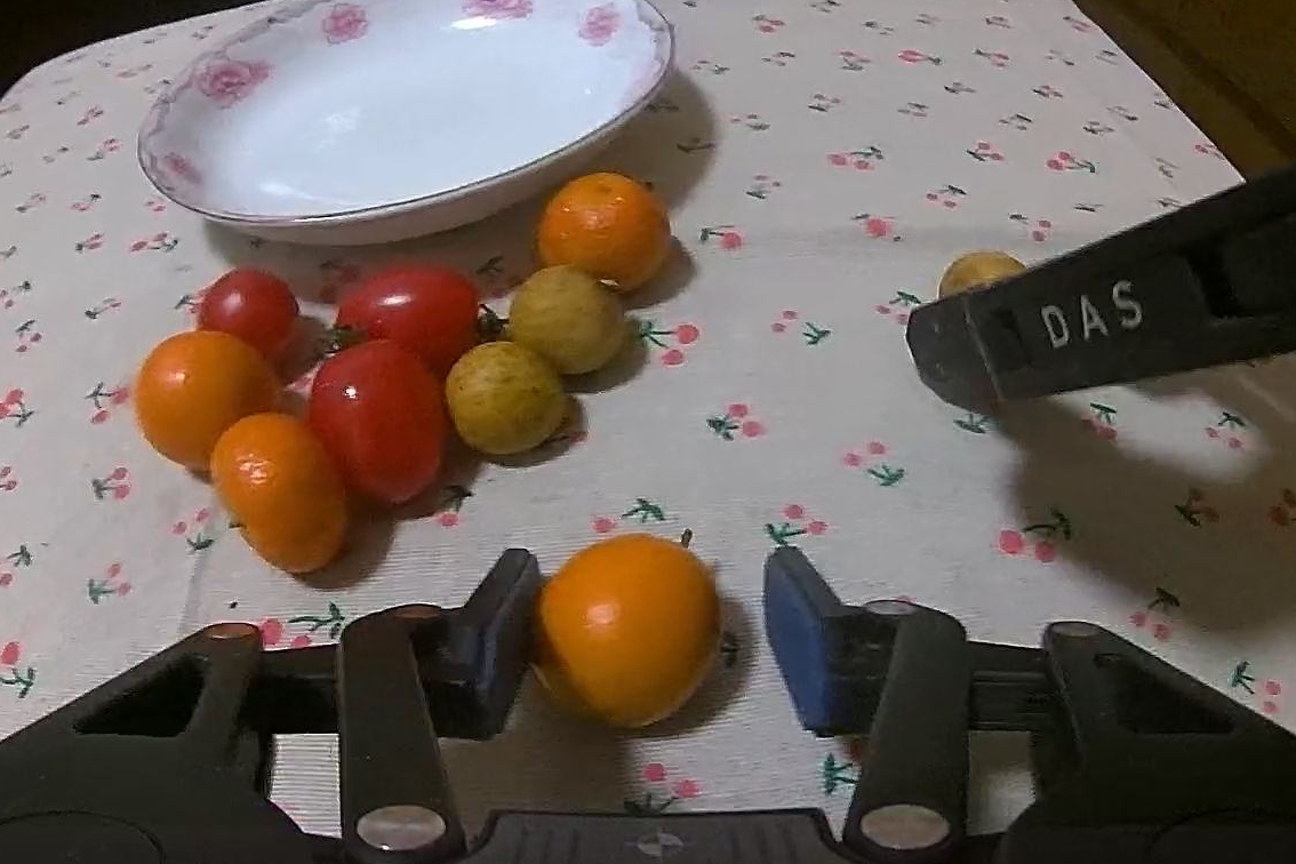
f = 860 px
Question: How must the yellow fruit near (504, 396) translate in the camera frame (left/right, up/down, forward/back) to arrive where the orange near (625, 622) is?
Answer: 2.8 cm to the right, 3.7 cm down and 4.4 cm back

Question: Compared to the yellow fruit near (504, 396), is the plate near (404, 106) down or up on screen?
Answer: up

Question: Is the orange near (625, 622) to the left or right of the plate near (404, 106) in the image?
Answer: right

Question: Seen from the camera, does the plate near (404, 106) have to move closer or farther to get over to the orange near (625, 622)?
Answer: closer

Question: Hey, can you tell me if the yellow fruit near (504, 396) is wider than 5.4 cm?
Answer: no

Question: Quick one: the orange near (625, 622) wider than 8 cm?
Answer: no

